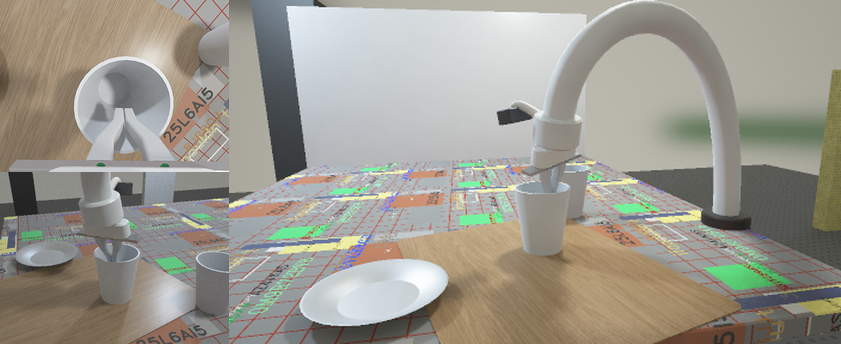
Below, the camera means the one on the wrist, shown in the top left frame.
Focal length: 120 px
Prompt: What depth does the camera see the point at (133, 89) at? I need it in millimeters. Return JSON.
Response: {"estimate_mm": 200}

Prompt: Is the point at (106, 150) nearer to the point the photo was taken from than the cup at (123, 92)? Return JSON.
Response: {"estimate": true}

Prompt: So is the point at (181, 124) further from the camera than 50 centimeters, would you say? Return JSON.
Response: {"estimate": false}

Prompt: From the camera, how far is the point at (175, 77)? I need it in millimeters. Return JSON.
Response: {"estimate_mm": 218}

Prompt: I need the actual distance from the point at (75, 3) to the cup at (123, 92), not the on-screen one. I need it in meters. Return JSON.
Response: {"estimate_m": 0.16}

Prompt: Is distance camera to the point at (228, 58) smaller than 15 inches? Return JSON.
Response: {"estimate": true}

